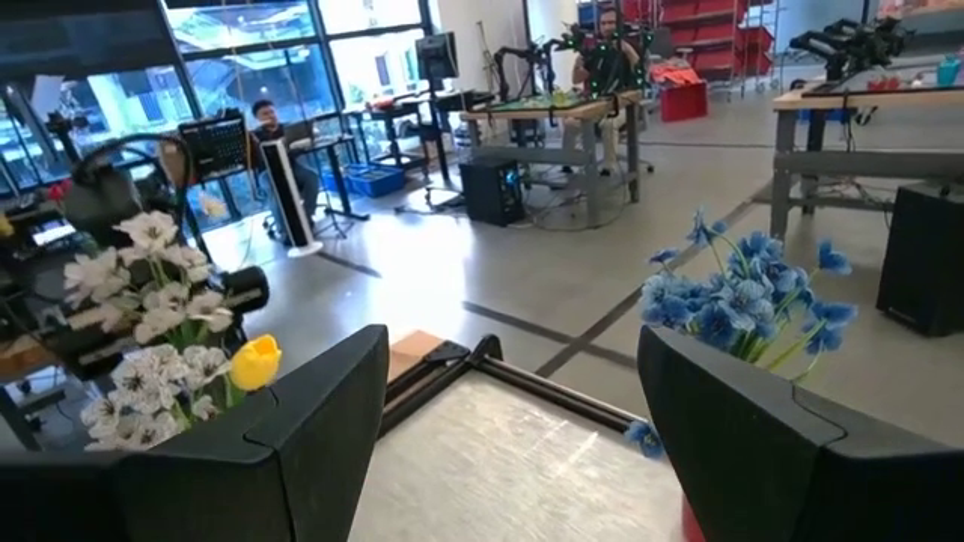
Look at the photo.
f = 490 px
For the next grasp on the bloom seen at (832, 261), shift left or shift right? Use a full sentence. To grasp the bloom seen at (832, 261), the jaws have to slide right.
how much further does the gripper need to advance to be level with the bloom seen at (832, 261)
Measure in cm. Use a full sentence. Measured along the approach axis, the fingertips are short of the bloom seen at (832, 261) by 24.0 cm.
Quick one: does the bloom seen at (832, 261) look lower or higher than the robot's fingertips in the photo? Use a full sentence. In the photo, the bloom seen at (832, 261) appears higher than the robot's fingertips.
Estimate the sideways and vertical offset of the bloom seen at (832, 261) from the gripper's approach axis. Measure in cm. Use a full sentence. Aligning the claw with the bloom seen at (832, 261) in the gripper's frame takes 24.9 cm right and 6.6 cm down.
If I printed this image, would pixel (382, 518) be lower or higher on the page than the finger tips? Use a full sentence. In the image, pixel (382, 518) appears lower than the finger tips.
